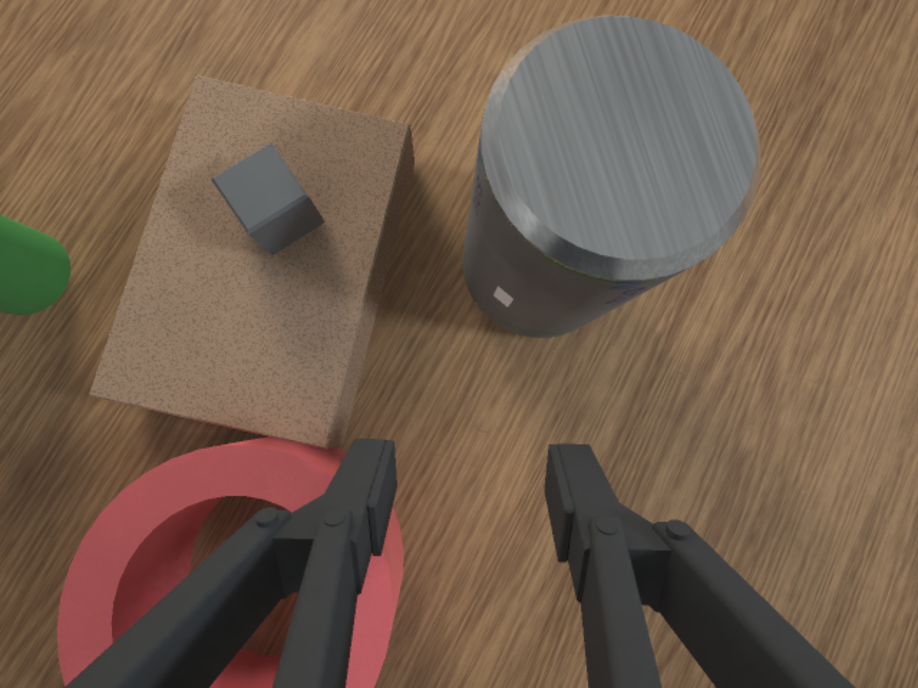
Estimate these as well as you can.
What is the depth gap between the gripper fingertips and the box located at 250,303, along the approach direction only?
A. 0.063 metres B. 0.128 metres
A
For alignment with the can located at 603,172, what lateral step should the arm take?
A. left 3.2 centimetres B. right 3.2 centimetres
B
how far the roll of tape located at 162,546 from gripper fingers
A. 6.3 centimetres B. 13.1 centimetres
B
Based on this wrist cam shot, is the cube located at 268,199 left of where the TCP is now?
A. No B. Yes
B
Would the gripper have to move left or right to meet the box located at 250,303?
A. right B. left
B
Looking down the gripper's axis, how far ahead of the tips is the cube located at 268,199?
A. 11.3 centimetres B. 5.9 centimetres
B
